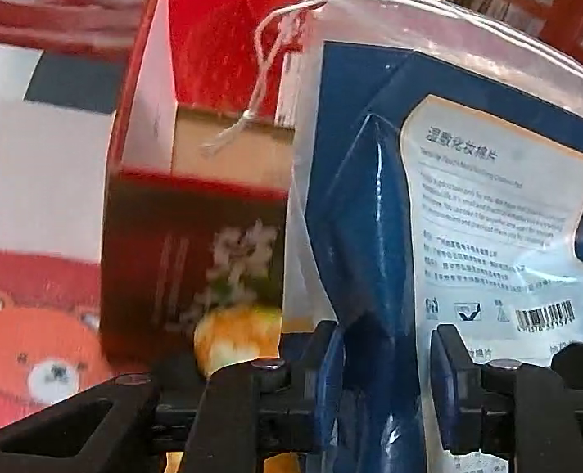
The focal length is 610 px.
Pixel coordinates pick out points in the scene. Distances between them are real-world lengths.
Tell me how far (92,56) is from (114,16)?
5.3 cm

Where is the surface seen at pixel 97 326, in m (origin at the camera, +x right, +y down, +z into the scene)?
(-0.103, 0.048, 0.313)

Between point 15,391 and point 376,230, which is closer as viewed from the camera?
point 376,230

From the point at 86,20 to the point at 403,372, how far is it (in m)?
0.564

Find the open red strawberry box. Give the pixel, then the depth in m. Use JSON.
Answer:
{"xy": [183, 147], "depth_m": 0.423}

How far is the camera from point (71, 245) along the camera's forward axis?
1.130ft

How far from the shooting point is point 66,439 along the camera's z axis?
8.4cm

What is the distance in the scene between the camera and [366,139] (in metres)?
0.147

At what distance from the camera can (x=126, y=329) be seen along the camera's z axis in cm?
28.6

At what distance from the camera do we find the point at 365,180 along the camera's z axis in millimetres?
144

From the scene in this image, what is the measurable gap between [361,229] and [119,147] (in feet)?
0.409

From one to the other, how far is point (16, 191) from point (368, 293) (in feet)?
0.959

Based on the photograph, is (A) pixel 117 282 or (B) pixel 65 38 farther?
(B) pixel 65 38

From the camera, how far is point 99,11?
1.889 feet

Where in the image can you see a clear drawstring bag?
(477, 196)

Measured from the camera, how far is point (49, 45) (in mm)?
594

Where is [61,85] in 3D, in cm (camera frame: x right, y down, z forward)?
(-18.5, -11.5, 45.3)

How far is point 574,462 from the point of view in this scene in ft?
0.223

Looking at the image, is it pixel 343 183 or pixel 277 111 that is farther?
pixel 277 111
